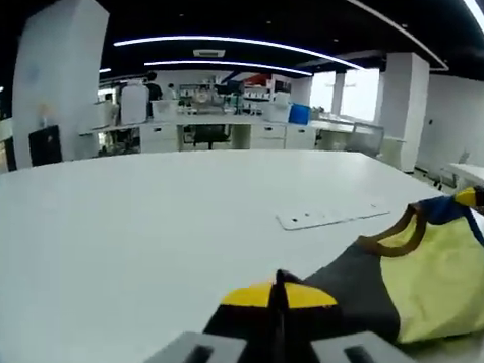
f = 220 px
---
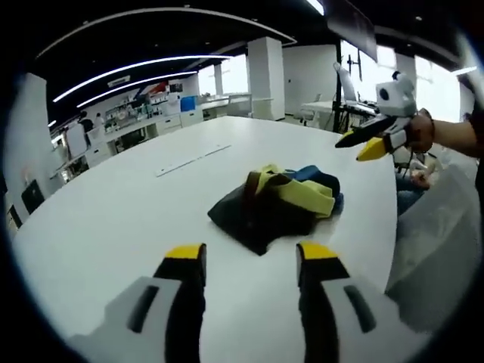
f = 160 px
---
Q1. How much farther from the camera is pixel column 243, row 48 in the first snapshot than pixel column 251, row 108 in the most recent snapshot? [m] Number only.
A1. 2.715

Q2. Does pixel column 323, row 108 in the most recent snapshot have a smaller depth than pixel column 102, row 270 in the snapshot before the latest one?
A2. no

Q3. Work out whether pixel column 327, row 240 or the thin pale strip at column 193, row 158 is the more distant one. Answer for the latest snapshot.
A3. thin pale strip at column 193, row 158

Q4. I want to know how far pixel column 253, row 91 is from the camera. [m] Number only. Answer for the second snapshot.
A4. 4.331

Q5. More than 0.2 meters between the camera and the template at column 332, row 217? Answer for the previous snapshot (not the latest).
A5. yes

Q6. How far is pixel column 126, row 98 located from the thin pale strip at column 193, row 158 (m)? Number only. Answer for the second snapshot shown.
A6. 6.615

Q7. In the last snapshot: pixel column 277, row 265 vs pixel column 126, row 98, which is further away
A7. pixel column 126, row 98

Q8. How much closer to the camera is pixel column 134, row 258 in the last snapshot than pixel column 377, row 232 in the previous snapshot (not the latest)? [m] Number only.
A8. 0.170

